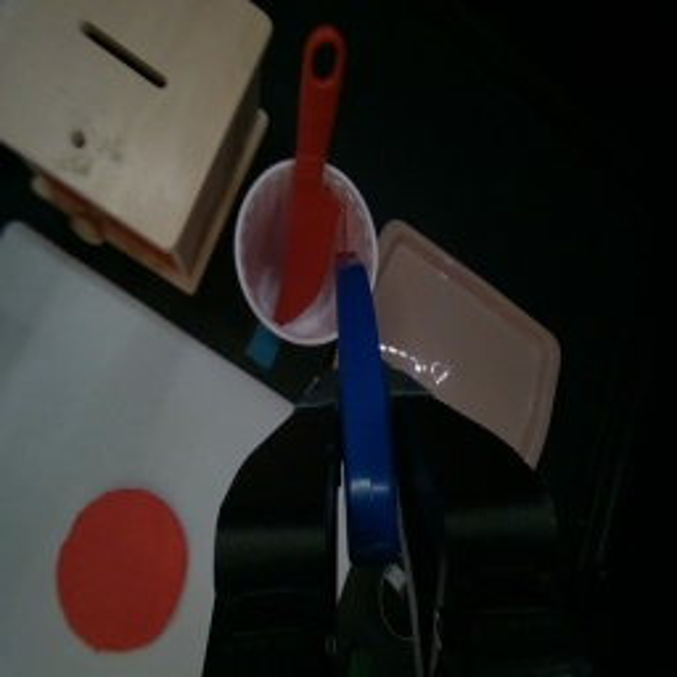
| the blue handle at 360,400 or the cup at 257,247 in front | the blue handle |
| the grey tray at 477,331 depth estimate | 16.9 inches |
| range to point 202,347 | 14.4 inches |
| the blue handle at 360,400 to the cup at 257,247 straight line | 9.5 inches |
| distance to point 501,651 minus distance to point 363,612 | -12.5 inches |
